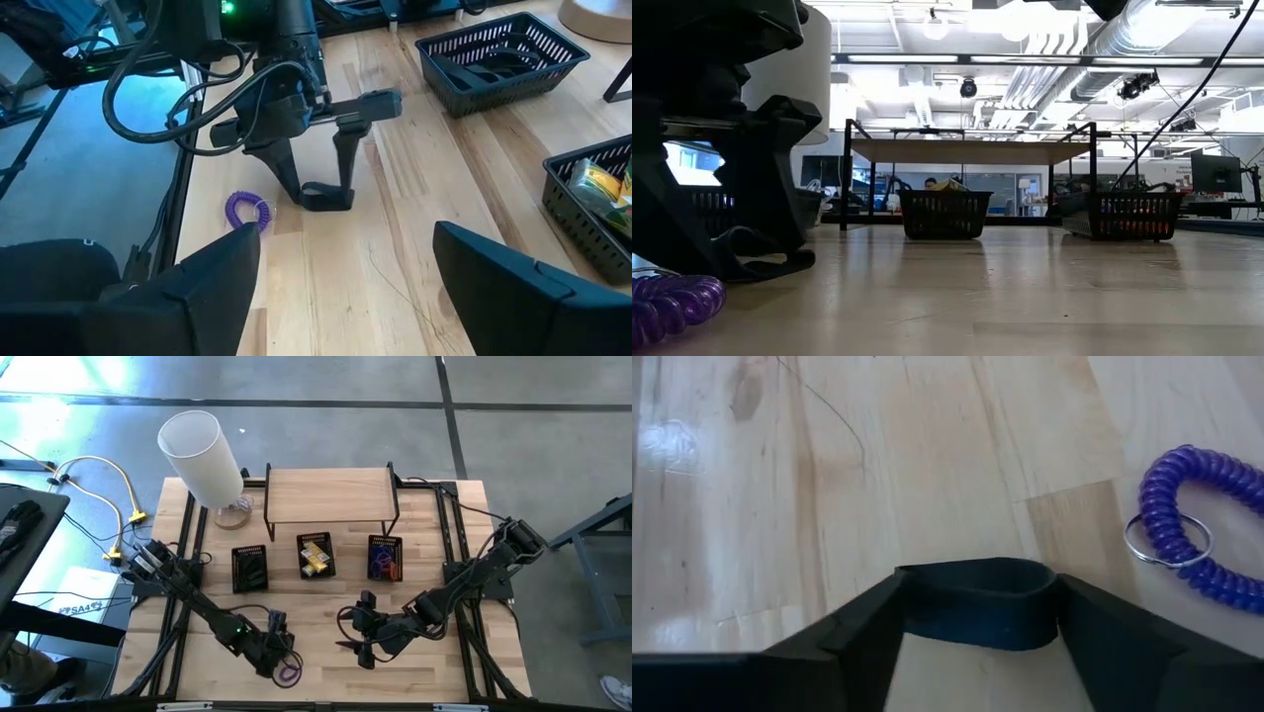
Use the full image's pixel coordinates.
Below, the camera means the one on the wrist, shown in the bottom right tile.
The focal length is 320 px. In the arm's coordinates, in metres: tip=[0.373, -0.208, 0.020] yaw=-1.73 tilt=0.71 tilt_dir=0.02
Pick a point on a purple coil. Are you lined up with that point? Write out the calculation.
Purple coil: pixel (1167, 526)
Spot straight below the gripper: (979, 592)
Error right in the picture ≈ 0.059 m
Error up in the picture ≈ 0.017 m
Picture right, in the arm's axes = (cos(yaw), sin(yaw)) = (cos(-1.73), sin(-1.73)) = (-0.159, -0.987)
Picture up, in the arm's axes = (-sin(yaw), cos(yaw)) = (0.987, -0.159)
Move = error right × picture right + error up × picture up = 0.059 × (-0.159, -0.987) + 0.017 × (0.987, -0.159) = (0.007, -0.061) m
Goal = tip + move = (0.373, -0.208) + (0.007, -0.061) = (0.380, -0.269) m
Length of the move = √(0.007² + (-0.061)²) = 0.061 m
Lined up (within 0.02 m)? 0.061 ≥ 0.02, so no
